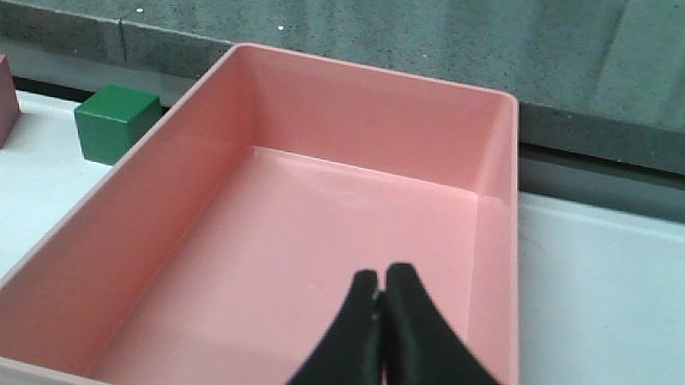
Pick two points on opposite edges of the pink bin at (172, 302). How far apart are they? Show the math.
Physical size ≈ 25.4 cm
Edge pixels: (35, 248), (515, 248)
Size in the image = 515 - 35 = 480 px
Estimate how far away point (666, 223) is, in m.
0.54
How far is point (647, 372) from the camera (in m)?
0.40
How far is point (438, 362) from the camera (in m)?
0.08
